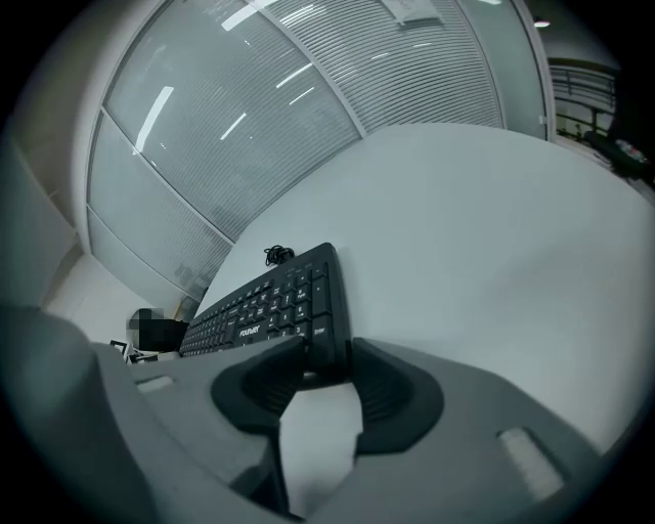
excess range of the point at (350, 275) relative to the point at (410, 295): 5.5 centimetres.
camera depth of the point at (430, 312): 10.3 centimetres.
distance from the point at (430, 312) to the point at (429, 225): 9.8 centimetres.
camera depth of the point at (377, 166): 33.9 centimetres.
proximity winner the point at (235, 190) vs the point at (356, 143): The point at (356, 143).
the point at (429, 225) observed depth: 15.1 centimetres.
